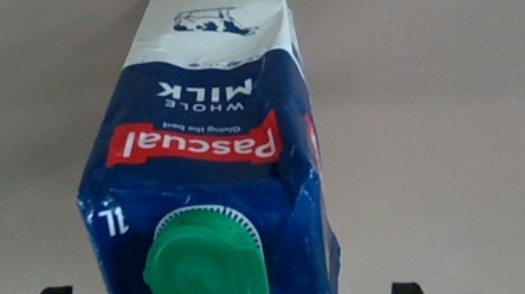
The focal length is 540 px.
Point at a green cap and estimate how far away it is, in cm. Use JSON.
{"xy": [207, 273], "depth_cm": 14.6}
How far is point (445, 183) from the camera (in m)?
0.395
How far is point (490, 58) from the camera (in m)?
0.352
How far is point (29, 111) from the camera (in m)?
0.345
